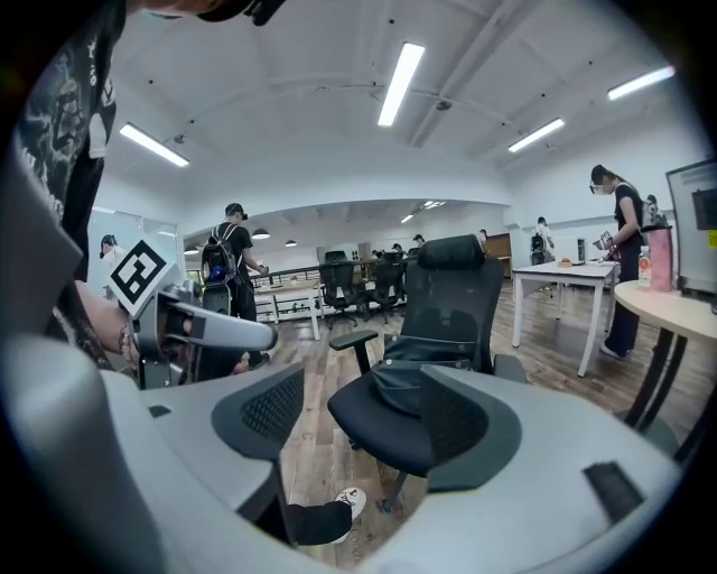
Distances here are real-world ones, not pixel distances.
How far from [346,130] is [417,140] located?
144.0cm

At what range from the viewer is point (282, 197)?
9.089ft

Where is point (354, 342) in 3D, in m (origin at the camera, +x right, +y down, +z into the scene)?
(-0.021, 0.245, 0.664)

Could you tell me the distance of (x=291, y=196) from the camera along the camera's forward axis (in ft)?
9.142

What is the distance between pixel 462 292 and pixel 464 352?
0.388 m

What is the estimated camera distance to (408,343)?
545 millimetres

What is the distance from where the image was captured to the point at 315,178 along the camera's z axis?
2788 millimetres

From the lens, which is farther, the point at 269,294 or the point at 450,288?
the point at 269,294

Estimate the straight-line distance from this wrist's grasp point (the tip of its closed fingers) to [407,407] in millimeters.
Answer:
516

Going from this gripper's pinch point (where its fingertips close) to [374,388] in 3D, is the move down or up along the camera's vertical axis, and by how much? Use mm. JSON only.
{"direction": "down", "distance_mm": 356}

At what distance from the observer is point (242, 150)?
247.7cm

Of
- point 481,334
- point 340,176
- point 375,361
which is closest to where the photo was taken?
point 481,334

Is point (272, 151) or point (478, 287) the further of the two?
point (272, 151)

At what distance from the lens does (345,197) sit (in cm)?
290.0

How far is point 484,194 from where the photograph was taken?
10.581 ft

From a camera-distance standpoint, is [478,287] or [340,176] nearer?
[478,287]

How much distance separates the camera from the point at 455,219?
4.494 m

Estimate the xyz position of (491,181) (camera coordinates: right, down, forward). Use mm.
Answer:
(3288, -2533, 3207)

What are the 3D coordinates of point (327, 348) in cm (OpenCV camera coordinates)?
(-37.9, 78.0, 190.4)

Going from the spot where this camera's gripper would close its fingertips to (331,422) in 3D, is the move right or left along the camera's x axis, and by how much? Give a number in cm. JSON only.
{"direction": "left", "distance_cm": 17.4}

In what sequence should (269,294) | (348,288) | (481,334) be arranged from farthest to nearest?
(348,288)
(269,294)
(481,334)

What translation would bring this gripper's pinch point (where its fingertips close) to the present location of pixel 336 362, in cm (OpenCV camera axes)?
(-22.3, 75.0, 147.6)

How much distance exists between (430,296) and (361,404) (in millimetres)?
609

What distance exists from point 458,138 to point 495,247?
2978 millimetres

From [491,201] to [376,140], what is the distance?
301.6 cm

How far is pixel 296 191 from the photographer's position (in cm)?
278.2

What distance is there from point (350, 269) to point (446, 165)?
10.620 ft
